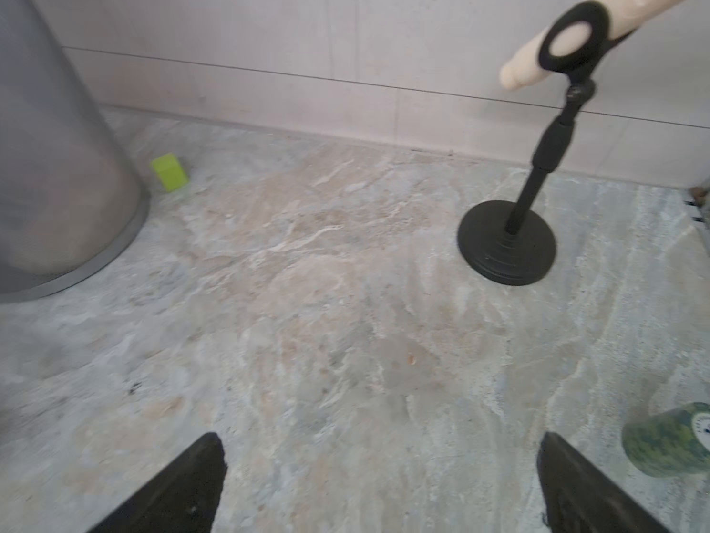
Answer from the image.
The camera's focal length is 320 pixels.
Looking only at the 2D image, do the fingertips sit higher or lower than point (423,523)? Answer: The fingertips are higher in the 2D image.
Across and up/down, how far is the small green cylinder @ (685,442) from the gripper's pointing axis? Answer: Go 21.5 centimeters to the right and 11.4 centimeters down.
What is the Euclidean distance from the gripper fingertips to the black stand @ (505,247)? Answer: The gap is 32.6 centimeters.
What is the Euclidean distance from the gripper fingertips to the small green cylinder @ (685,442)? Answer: The gap is 25.9 centimeters.
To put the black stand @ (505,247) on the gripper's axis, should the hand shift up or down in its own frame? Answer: In gripper coordinates, the vertical direction toward the black stand @ (505,247) is down.
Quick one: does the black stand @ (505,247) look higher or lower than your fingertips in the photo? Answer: The black stand @ (505,247) is higher in the photo.
